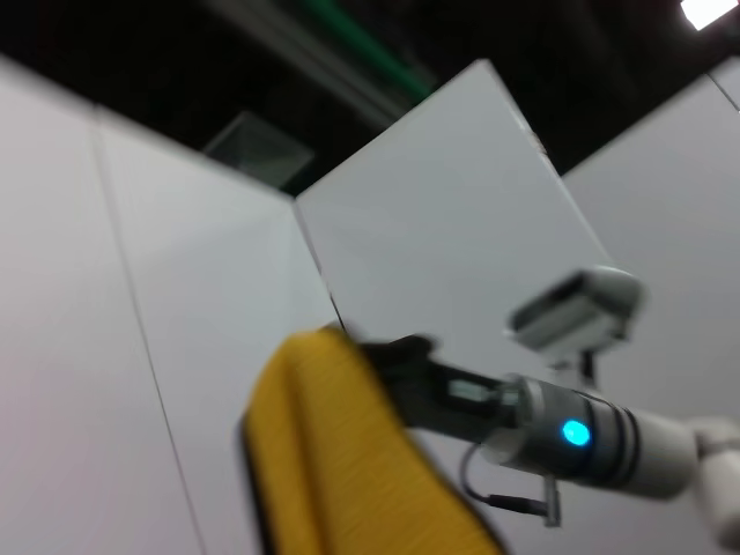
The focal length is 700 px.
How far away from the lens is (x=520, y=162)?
985 millimetres

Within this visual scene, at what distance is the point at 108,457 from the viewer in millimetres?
608

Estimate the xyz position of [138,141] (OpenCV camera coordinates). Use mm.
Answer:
(-282, -176, 894)

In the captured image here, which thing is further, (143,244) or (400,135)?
(400,135)

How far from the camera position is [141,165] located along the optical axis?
2.855ft

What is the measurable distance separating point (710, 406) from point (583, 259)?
0.228 m

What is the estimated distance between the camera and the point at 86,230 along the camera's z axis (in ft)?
2.414

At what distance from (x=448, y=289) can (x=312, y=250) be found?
0.234m

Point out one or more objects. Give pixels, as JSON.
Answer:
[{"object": "towel", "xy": [347, 474]}]

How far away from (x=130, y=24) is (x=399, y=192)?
1.425 metres

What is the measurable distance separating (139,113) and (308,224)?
55.76 inches

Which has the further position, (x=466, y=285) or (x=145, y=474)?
(x=466, y=285)

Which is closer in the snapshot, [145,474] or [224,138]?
[145,474]

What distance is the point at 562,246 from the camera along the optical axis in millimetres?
921

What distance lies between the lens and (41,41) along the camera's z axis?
6.488 ft

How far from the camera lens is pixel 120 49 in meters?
2.133

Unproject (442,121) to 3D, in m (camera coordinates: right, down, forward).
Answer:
(0.122, -0.242, 1.073)

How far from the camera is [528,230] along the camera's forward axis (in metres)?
0.947
